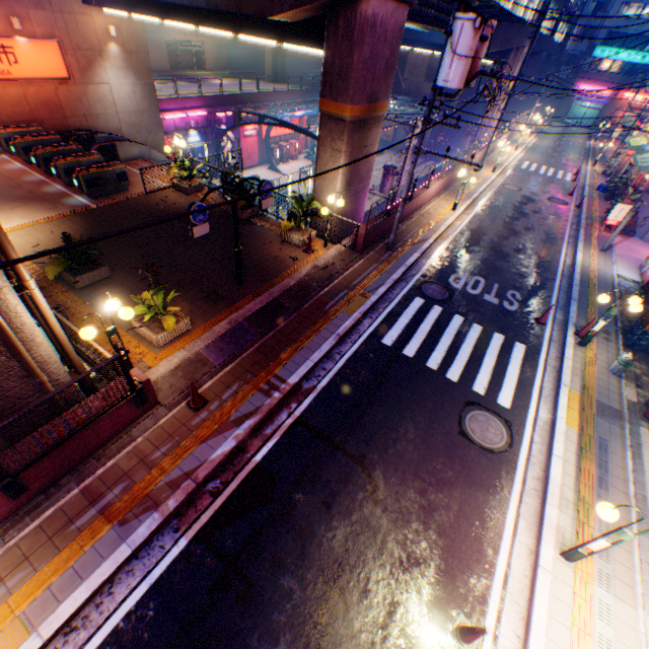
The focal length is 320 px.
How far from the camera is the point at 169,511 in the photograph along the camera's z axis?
6.13 meters

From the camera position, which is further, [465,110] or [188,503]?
[465,110]

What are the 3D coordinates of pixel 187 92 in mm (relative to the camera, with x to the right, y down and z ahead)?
(-14609, -24635, 34500)

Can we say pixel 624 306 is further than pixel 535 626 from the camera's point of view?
Yes

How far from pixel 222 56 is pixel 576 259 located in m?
58.3

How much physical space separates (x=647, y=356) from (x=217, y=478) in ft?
47.1

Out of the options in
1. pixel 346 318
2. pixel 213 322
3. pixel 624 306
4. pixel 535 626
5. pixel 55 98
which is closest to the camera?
pixel 535 626

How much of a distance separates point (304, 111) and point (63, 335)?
103ft

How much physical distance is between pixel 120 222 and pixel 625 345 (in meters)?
19.7

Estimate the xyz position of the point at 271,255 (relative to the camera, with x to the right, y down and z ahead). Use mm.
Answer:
(-2108, -2751, 12852)

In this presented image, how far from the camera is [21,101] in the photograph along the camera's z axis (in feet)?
54.9

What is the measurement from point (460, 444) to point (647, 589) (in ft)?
12.7

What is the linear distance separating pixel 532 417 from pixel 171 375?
9.74m

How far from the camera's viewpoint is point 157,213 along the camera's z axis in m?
14.3

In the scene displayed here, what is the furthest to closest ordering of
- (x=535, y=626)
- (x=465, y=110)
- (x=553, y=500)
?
(x=465, y=110) → (x=553, y=500) → (x=535, y=626)

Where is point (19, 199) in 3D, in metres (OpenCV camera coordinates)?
(-12.91, -5.31, 13.75)

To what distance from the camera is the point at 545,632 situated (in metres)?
5.48

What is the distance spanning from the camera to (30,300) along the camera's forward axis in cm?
670

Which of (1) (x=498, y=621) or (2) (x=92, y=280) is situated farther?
(2) (x=92, y=280)

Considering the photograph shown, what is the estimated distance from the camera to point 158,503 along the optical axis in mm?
6207

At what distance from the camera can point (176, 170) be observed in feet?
50.6

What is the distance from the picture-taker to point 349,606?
559 centimetres

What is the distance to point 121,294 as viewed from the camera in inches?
399
